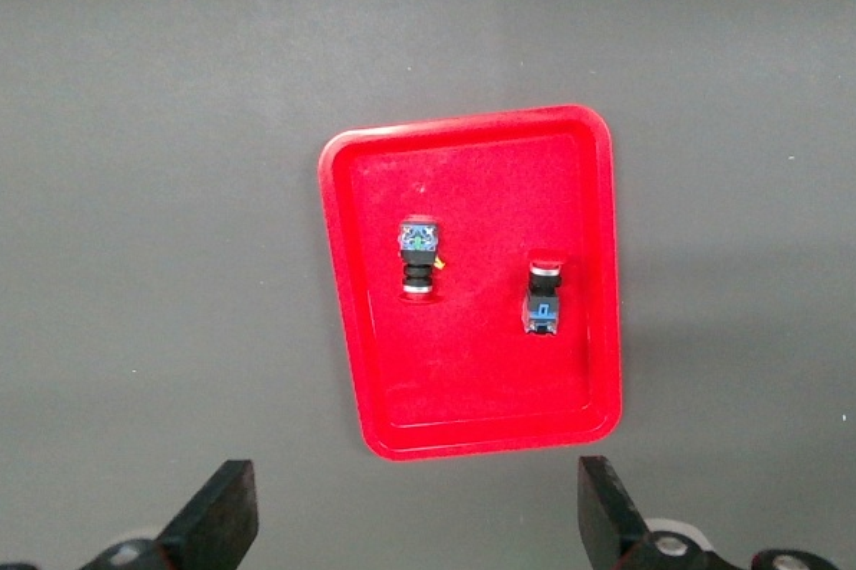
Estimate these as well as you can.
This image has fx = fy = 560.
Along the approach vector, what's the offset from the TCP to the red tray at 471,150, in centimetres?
37.6 cm
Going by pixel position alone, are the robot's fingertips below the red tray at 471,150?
yes
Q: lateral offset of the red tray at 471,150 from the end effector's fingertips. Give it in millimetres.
right 26 mm
